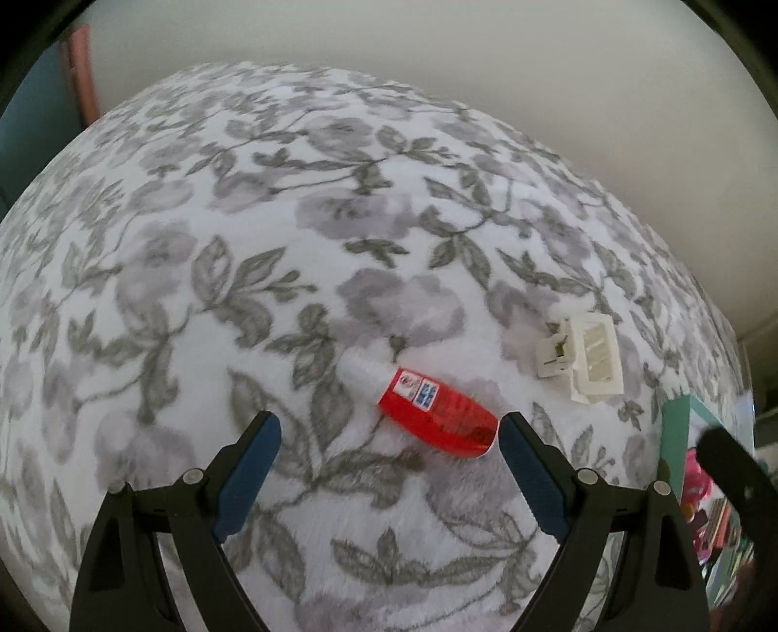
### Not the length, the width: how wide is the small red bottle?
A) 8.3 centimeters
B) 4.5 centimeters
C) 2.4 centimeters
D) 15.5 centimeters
C)

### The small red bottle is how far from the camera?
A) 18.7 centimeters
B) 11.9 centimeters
B)

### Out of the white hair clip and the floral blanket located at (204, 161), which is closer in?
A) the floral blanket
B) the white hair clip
B)

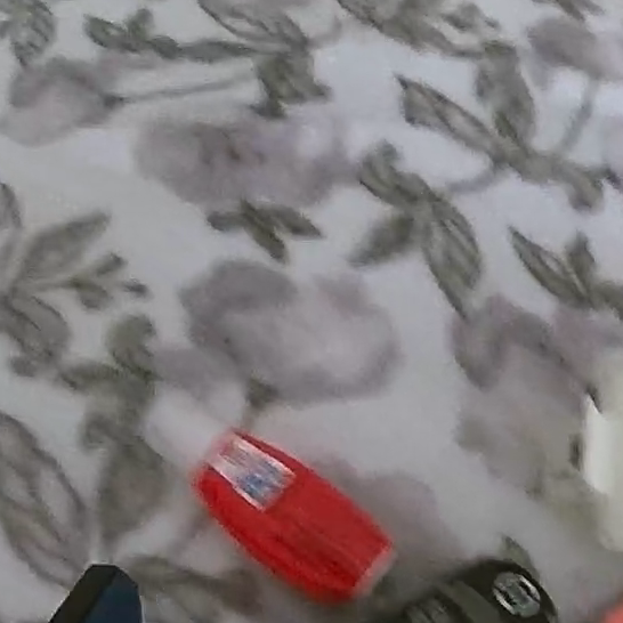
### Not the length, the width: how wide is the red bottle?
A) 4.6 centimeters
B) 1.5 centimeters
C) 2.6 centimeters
C)

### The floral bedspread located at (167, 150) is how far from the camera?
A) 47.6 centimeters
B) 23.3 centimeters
B)

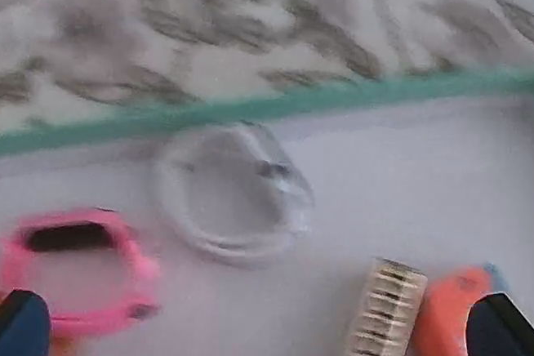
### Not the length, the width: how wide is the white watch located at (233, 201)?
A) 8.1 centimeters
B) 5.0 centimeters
B)

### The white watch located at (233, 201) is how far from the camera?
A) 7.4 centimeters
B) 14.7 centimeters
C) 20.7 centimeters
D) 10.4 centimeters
C)

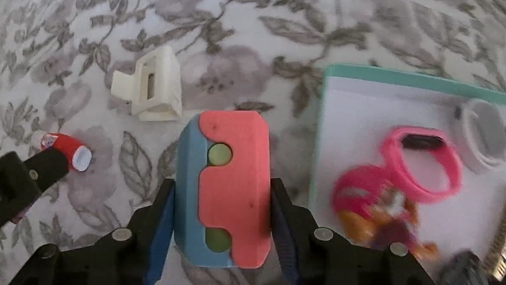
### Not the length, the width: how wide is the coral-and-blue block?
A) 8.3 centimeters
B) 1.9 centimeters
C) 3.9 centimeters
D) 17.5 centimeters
C)

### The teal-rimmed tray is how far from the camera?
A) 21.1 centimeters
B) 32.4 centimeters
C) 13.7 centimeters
C)

